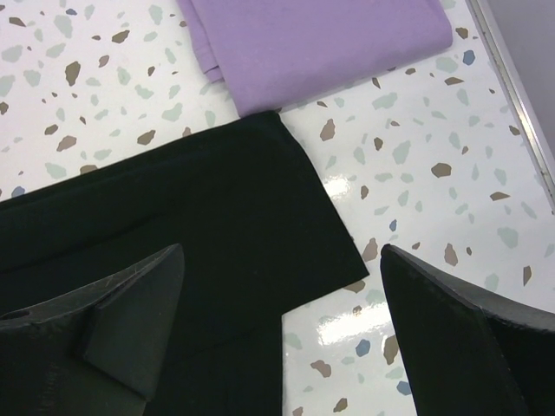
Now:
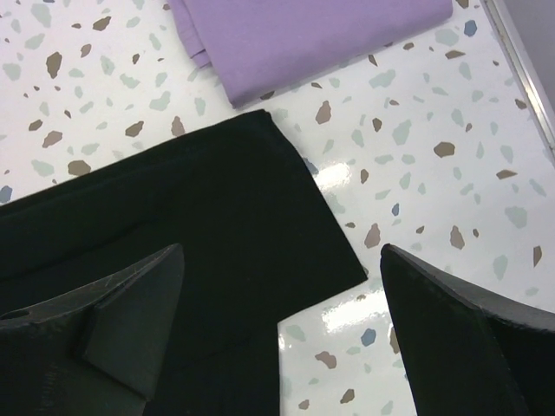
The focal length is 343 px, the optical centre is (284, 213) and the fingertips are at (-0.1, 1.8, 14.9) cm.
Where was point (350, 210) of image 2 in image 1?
[350, 224]
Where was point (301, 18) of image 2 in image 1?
[310, 41]
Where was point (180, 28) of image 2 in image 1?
[196, 44]
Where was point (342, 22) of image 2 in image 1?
[349, 47]
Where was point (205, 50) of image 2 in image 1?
[219, 66]
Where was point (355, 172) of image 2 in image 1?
[355, 188]
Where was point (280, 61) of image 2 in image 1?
[289, 80]
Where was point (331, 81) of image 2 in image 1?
[336, 100]
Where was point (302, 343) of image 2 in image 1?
[298, 351]
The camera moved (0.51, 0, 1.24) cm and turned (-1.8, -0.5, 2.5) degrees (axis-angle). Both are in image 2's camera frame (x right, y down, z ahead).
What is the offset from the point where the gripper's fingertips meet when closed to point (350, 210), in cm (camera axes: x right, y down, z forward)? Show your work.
Match in image 1: (350, 224)
Lens distortion: small
Without the rotation = (350, 224) rotated by (1.8, 0.5, -2.5) degrees = (353, 210)
Disparity in x = 353 - 350 = 3 px, too small to triangulate
Estimated depth ≈ 30.3 cm
Right of the camera = (x - centre x) * depth / focal length = (350 - 284) * 30.3 / 343 = 5.8 cm
Down from the camera = (y - centre y) * depth / focal length = (210 - 213) * 30.3 / 343 = -0.3 cm
From the fingertips = (right, down, depth) - fingertips = (5.8, -0.3, 30.3) - (-0.1, 1.8, 14.9) = (5.9, -2.1, 15.4) cm
Between the fingers? no
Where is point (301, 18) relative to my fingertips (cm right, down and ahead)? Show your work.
Match in image 1: (310, 41)
Lens distortion: small
Without the rotation = (310, 41) rotated by (1.8, 0.5, -2.5) degrees = (306, 26)
Disparity in y = 26 - 18 = 8 px, too small to triangulate
Estimated depth ≈ 28.2 cm
Right of the camera ≈ 1.4 cm
Down from the camera ≈ -16.2 cm
From the fingertips = (right, down, depth) - fingertips = (1.4, -16.2, 28.2) - (-0.1, 1.8, 14.9) = (1.5, -18.0, 13.3) cm
Between the fingers? no
